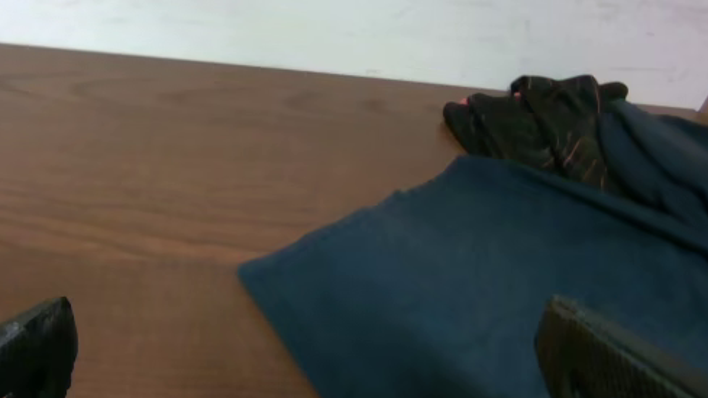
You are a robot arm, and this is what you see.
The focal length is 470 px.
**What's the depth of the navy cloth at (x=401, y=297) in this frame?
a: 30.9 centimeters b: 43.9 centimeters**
a: 30.9 centimeters

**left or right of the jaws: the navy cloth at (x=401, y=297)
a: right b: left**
a: right

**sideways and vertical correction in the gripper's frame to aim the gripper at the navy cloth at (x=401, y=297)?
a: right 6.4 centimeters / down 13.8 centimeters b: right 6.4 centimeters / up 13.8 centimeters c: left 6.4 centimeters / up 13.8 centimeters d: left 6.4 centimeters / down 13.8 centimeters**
a: right 6.4 centimeters / down 13.8 centimeters

